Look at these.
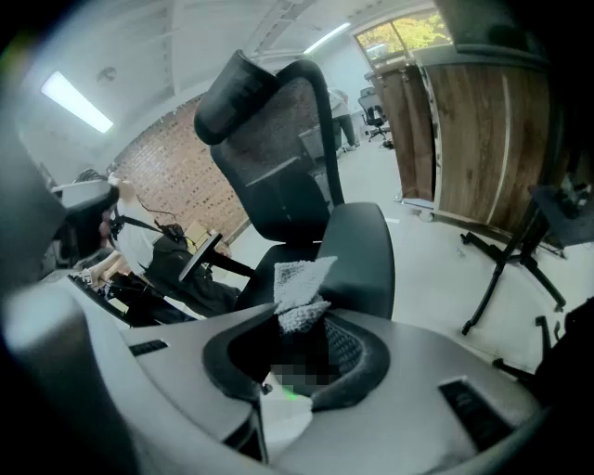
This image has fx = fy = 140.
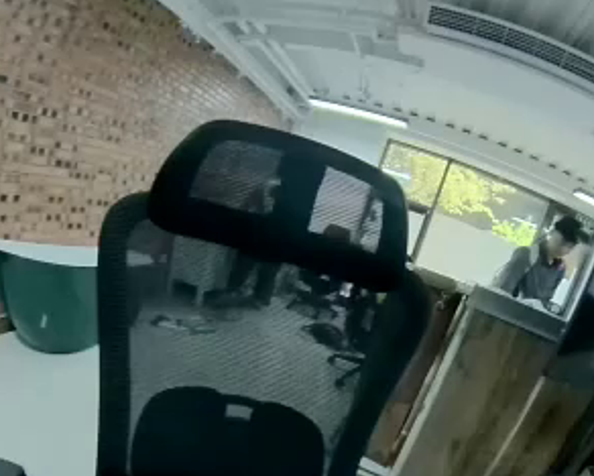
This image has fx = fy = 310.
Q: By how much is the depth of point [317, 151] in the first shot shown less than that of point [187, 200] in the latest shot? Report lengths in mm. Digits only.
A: 98
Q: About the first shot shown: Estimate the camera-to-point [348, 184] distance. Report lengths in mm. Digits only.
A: 1812
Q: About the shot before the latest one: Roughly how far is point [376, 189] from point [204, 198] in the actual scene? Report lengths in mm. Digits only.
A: 2508
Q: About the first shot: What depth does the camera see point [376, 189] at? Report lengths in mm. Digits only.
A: 1454
